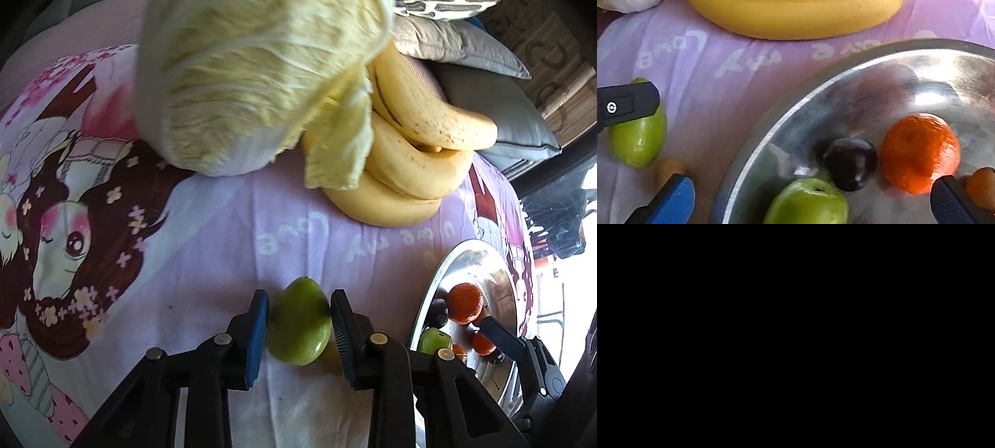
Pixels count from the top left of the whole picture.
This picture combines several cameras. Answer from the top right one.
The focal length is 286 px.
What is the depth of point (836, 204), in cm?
11.6
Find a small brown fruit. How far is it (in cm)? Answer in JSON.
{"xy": [989, 187], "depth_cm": 12.0}
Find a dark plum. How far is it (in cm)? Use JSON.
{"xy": [851, 158], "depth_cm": 13.4}
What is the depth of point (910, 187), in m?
0.123
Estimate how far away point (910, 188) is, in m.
0.124
